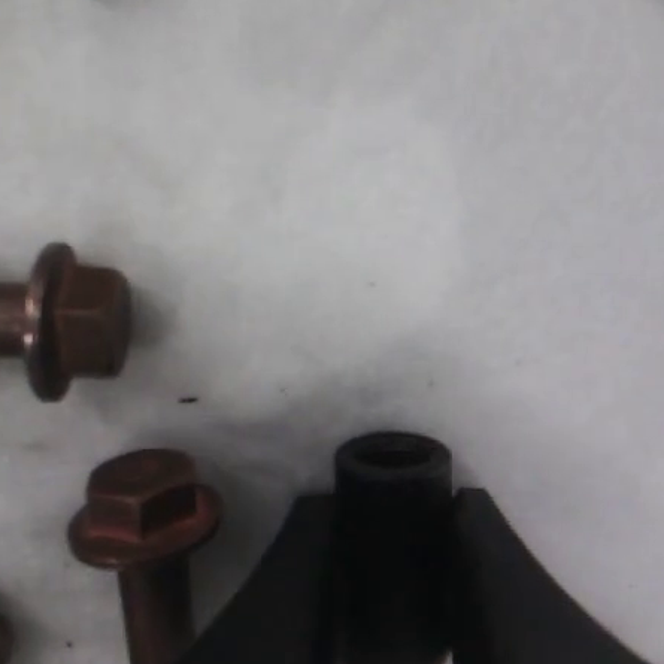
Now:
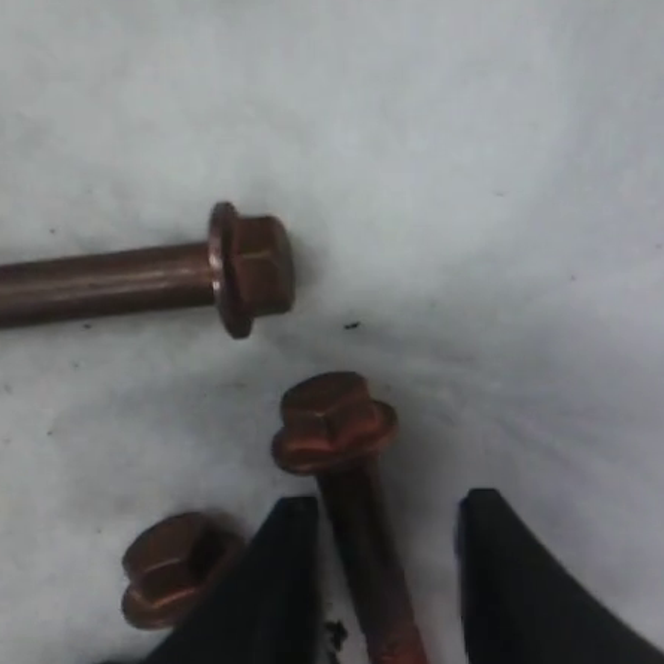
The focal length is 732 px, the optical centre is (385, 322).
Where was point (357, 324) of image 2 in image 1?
[194, 399]
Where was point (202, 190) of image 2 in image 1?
[37, 224]
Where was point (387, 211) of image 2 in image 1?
[248, 282]
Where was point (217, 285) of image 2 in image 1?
[29, 339]
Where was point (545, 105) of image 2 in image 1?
[431, 204]
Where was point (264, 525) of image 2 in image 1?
on the gripper
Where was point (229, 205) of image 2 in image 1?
[65, 247]
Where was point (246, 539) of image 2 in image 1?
[19, 626]
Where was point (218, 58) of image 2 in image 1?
[83, 84]
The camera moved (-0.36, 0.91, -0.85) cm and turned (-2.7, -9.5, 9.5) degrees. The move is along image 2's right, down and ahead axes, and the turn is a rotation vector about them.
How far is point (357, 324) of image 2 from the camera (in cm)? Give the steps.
In image 1: (194, 399)
Lens distortion: small
Corrected for the turn = (194, 399) rotated by (2.7, 9.5, -9.5) degrees = (331, 382)
Parallax in y = 382 - 324 = 58 px
Pixels from centre = 382 - 322 = 60 px
Depth = (focal length * move down - pixels from centre * move ahead) / parallax = (732 * 0.91 - 60 * (-0.85)) / 58 = (666.12 - (-51)) / 58 = 717.12 / 58 = 12.4 cm
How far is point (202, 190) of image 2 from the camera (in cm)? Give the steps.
In image 1: (37, 224)
Lens distortion: small
Corrected for the turn = (37, 224) rotated by (2.7, 9.5, -9.5) degrees = (161, 242)
Parallax in y = 242 - 190 = 52 px
Pixels from centre = 242 - 322 = -80 px
Depth = (focal length * move down - pixels from centre * move ahead) / parallax = (732 * 0.91 - (-80) * (-0.85)) / 52 = (666.12 - 68) / 52 = 598.12 / 52 = 11.5 cm
